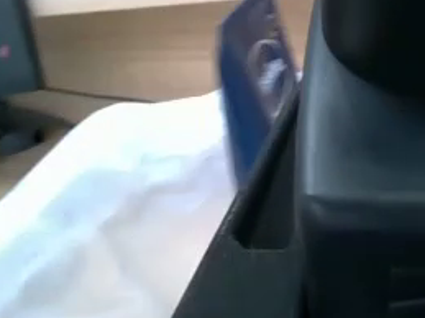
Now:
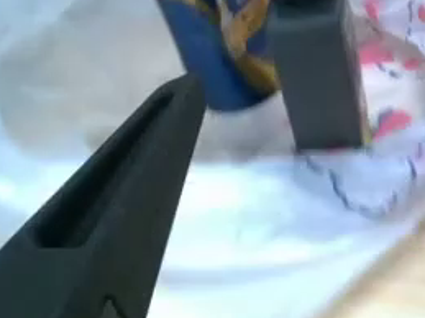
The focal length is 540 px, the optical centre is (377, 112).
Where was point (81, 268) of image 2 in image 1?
on the gripper
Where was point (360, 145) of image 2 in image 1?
out of view
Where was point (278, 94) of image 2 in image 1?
out of view
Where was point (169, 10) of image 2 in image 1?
hidden
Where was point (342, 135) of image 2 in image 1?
out of view
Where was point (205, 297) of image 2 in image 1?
out of view
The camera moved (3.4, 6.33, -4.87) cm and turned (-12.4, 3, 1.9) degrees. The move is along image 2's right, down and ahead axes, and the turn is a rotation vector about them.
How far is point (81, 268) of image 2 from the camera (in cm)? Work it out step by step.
Match in image 1: it moves with the camera, so can't triangulate
Estimated depth: about 7.2 cm
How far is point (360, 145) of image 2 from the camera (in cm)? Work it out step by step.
Match in image 1: out of view, so can't triangulate
Estimated depth: about 27.9 cm
